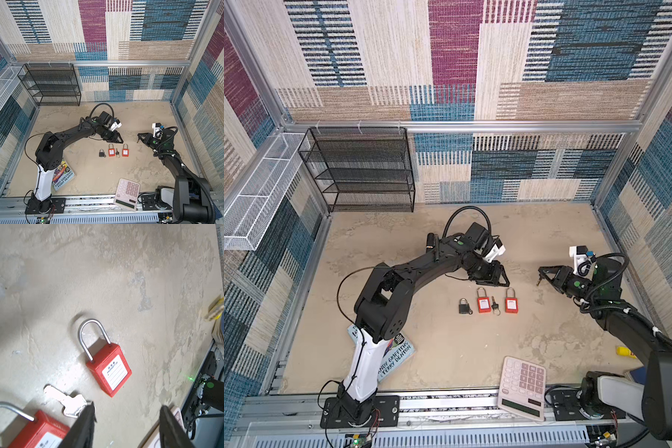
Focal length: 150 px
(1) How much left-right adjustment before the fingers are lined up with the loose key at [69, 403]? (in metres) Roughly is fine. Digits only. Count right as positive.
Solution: -0.06
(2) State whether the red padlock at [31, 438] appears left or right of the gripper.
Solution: left
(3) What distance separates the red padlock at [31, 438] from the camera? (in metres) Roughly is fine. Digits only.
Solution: 0.12
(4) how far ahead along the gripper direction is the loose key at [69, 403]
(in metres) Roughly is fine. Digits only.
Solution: 0.05
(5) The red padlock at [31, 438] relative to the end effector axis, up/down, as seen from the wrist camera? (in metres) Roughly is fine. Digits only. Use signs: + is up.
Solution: -0.04
